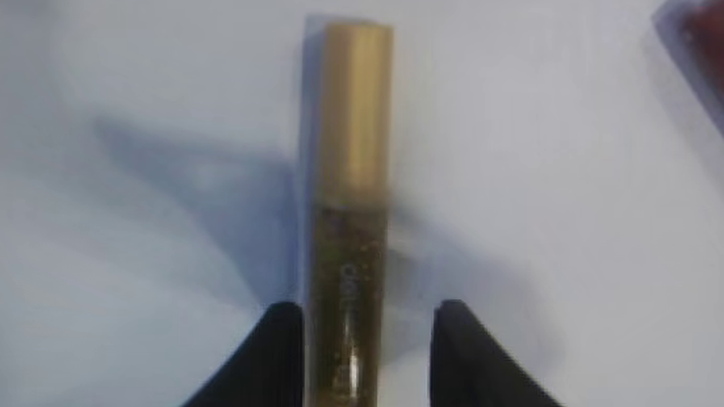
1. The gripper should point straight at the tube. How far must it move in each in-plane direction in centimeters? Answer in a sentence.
You'd go 0.3 centimeters to the left and 2.4 centimeters up.
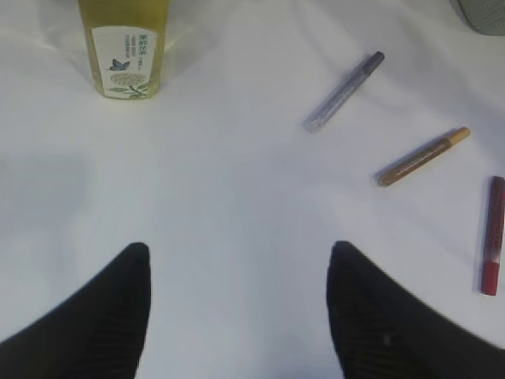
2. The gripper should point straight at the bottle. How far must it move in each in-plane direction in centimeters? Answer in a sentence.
You'd go 7.8 centimeters to the left and 5.1 centimeters up.
